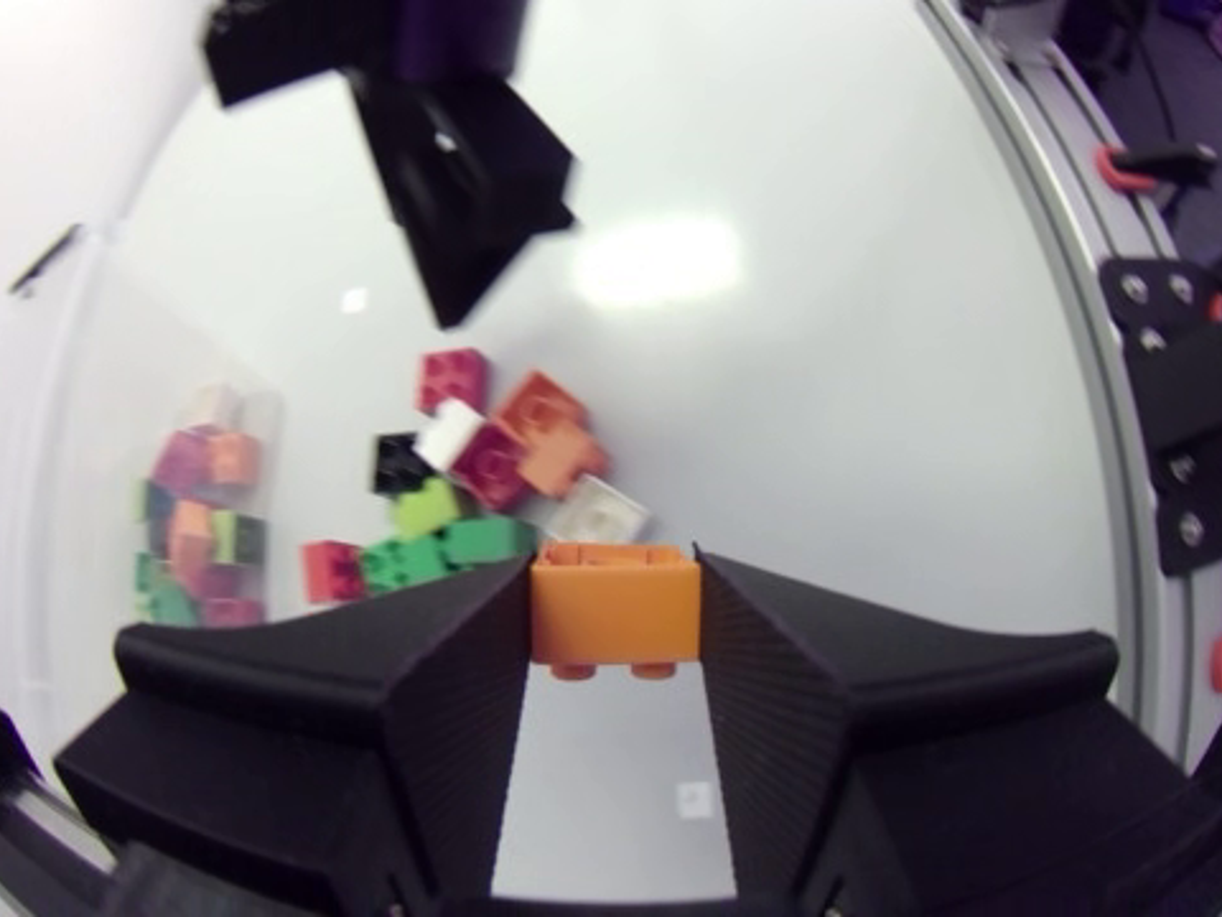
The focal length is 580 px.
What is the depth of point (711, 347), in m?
0.281
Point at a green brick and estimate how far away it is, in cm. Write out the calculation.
Position in the image: (490, 538)
Edges: (443, 546), (534, 534)
Size in the image = sqrt((534 - 443)^2 + (546 - 534)^2) = 92 px
Real size: about 4.1 cm
Distance = focal length * real size / size in the image = 580 * 4.1 / 92 = 25.8 cm
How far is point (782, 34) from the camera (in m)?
0.341
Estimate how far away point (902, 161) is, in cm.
28.9
